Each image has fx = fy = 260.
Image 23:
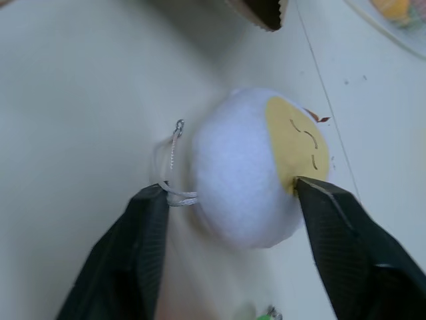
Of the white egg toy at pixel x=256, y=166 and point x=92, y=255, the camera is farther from the white egg toy at pixel x=256, y=166.
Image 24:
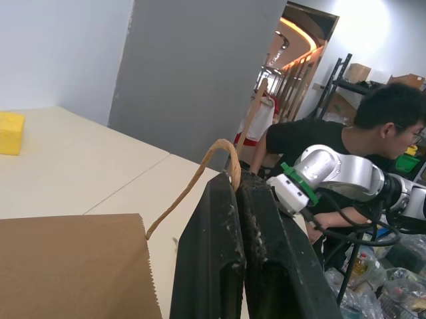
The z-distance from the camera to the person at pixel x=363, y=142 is 88.0 cm.
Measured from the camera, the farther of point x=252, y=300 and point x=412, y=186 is point x=412, y=186.
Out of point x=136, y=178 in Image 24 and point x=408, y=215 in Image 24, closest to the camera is point x=408, y=215 in Image 24.
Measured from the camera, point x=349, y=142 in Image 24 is 89.8 cm away.
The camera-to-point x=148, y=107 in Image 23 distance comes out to 12.7 cm.
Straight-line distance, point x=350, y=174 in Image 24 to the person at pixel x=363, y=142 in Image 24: 65.1 cm.
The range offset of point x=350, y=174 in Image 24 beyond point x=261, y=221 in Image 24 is 26.1 cm.
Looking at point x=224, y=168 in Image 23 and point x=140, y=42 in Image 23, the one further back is point x=140, y=42 in Image 23.
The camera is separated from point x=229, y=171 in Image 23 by 9.4 cm.
